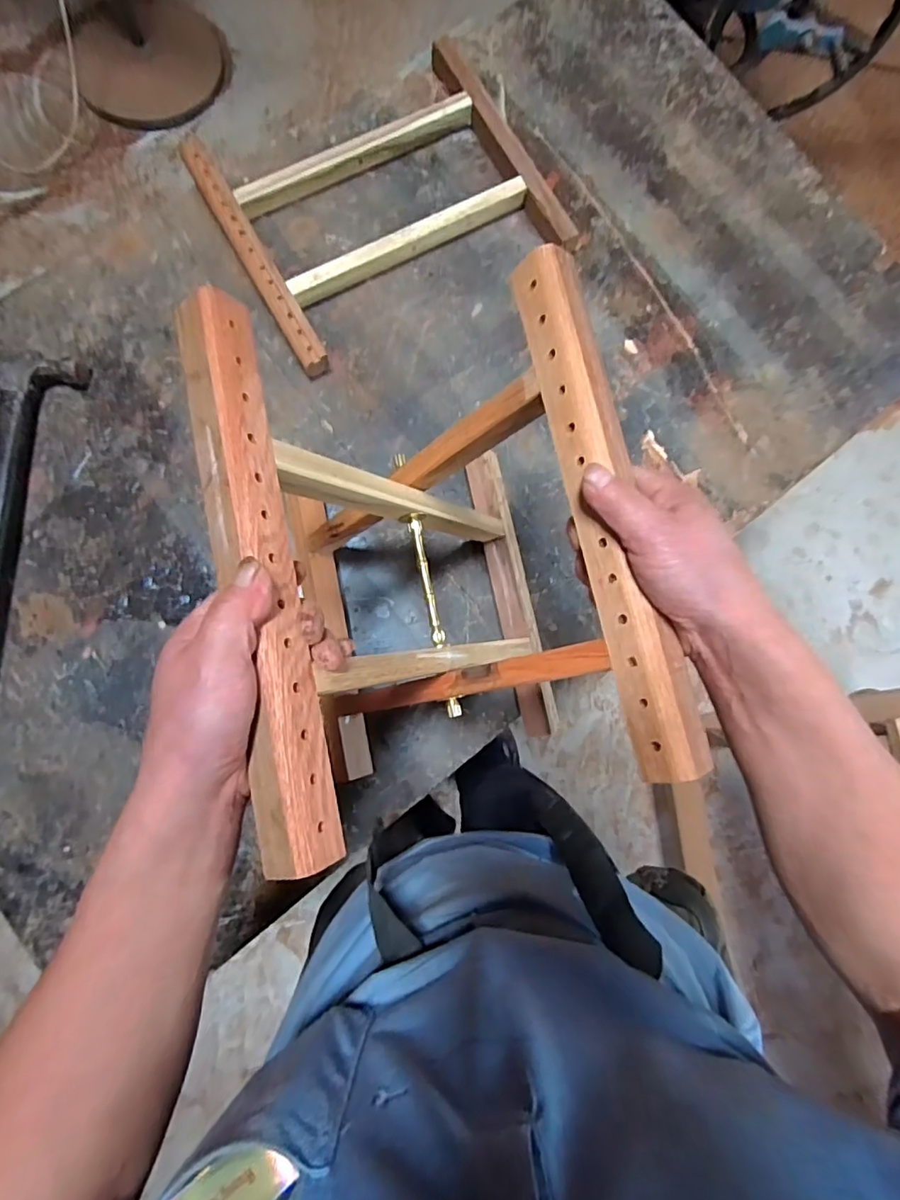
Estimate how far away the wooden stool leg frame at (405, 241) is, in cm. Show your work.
Opposite edges: (242, 268), (514, 133)
Real size ≈ 38.1 cm
Size in the image = √((514 − 242)² + (268 − 133)²) = 304 px
Focal length ≈ 540 px
Distance from the camera = focal length × real size ÷ size in the image = 540 × 38.1 ÷ 304 = 67.7 cm
